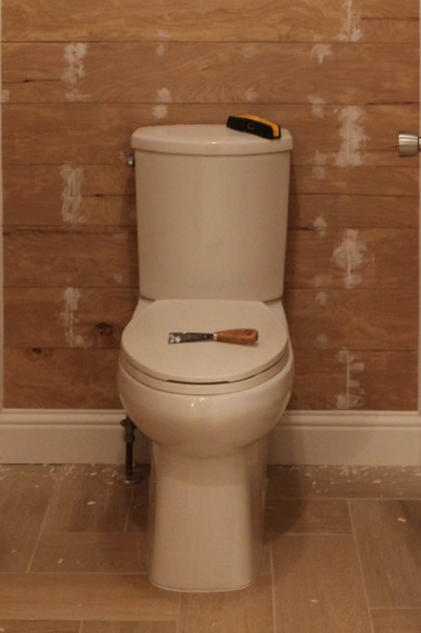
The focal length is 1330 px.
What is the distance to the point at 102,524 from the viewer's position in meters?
3.17

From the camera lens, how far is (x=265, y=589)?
283 cm

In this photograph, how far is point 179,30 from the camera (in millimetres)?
3344

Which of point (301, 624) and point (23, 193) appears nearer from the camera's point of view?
point (301, 624)

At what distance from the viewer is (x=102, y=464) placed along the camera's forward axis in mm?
3563

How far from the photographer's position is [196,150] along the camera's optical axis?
123 inches

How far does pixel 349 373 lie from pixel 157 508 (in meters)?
0.87

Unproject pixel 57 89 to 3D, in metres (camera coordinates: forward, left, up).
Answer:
(3.38, 0.39, 0.57)

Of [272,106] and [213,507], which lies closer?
[213,507]

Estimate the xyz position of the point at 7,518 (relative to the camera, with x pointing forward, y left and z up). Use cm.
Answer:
(321, 49, -49)

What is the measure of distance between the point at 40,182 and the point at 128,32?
440 mm

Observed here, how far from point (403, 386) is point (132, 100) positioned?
103 cm

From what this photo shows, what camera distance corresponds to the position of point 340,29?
10.9 feet

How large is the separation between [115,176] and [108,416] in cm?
64

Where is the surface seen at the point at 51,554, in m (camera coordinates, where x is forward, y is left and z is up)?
(3.00, 0.36, -0.54)

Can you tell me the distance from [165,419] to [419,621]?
2.15 ft

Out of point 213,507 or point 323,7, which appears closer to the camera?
point 213,507

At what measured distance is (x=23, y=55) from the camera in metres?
3.37

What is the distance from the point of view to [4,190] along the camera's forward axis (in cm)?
344

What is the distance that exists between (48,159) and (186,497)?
1.06 meters

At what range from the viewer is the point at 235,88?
3.37 metres
